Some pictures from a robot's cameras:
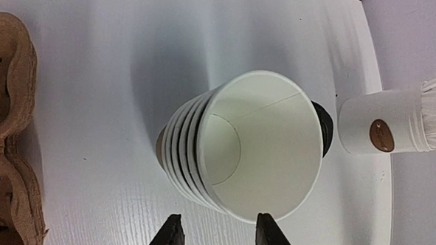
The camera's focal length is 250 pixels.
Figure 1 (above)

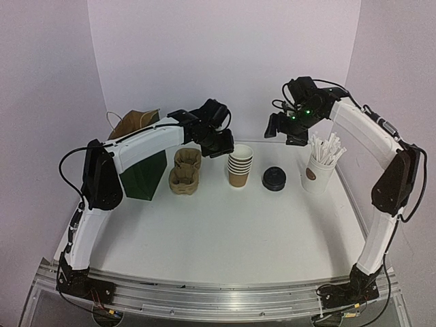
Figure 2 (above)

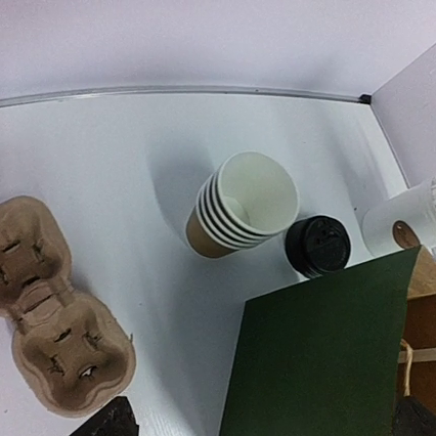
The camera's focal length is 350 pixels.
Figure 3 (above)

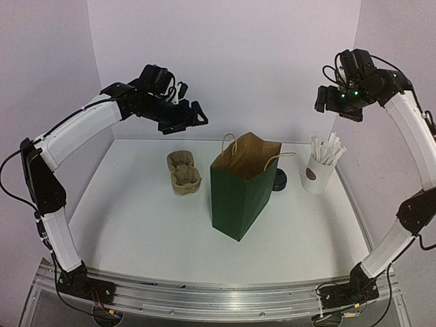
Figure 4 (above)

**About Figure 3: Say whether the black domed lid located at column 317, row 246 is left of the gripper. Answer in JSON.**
{"result": false}

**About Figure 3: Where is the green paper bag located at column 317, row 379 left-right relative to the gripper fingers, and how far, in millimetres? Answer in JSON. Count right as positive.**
{"right_mm": 37}

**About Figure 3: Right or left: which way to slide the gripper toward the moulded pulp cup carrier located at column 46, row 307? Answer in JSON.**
{"result": "left"}

